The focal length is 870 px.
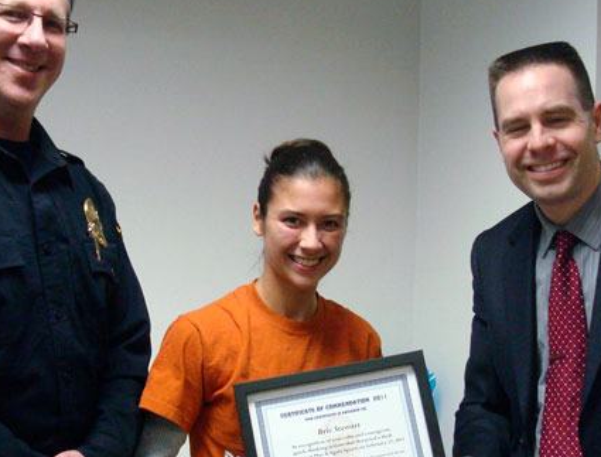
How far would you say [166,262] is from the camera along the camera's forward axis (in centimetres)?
297

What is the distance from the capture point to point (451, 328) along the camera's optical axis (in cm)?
315

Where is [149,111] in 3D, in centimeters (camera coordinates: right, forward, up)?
(-51, 294, 40)

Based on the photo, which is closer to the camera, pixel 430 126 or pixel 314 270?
pixel 314 270

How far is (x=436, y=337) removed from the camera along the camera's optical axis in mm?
3236

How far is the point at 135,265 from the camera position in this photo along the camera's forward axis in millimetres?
2930

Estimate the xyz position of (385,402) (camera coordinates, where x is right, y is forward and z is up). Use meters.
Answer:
(0.15, 1.57, -0.31)

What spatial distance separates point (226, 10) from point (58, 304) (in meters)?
1.83

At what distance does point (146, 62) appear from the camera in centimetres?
293

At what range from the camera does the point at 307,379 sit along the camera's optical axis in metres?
1.54

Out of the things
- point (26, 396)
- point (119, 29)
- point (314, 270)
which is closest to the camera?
point (26, 396)

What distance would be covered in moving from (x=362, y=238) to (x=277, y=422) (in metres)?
1.81

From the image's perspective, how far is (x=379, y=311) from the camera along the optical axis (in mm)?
3319

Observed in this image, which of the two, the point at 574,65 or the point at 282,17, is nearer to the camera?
the point at 574,65

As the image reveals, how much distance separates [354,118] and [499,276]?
161cm

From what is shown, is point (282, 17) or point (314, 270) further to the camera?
point (282, 17)

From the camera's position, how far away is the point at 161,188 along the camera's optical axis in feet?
9.74

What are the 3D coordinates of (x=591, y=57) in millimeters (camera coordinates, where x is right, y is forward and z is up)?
(841, 2559, 494)

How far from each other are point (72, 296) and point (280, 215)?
43 centimetres

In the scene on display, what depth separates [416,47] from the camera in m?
3.37

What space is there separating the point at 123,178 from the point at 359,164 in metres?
0.90

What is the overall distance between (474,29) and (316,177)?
1632mm

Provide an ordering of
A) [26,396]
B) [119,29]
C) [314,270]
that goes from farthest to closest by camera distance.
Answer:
[119,29] → [314,270] → [26,396]
